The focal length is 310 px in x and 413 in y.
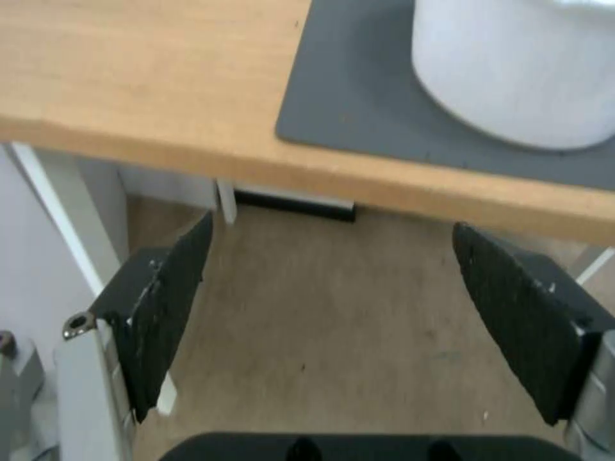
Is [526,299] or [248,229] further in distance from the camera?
[248,229]

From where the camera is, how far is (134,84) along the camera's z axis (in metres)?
0.315

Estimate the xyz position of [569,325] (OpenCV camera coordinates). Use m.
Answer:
(0.063, 0.017, 0.073)

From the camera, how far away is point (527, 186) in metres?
0.244

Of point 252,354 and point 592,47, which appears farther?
point 252,354

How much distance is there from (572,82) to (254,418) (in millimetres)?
868

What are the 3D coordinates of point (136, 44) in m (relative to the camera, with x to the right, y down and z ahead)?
(-0.197, -0.163, 0.357)

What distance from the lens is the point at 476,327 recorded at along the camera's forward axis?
3.358 ft

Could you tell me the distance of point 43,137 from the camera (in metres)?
0.290

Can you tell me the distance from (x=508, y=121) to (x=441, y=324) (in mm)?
879

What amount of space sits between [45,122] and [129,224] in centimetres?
102.8

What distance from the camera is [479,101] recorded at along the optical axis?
0.248m

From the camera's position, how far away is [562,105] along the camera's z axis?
0.230 meters

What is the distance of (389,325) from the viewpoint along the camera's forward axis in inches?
40.10

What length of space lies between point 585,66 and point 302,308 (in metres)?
0.902

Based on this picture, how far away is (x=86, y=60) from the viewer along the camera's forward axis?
0.337 metres

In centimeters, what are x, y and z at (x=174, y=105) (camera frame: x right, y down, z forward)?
(-12.7, -9.1, 29.8)

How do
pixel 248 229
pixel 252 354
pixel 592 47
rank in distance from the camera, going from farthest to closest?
pixel 248 229, pixel 252 354, pixel 592 47

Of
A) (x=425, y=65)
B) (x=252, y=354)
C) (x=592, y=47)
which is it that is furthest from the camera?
(x=252, y=354)

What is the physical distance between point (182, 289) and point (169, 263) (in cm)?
1.2

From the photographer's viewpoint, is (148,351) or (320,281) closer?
(148,351)

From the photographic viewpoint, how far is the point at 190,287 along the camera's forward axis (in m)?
0.109

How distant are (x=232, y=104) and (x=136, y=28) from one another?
0.605 ft
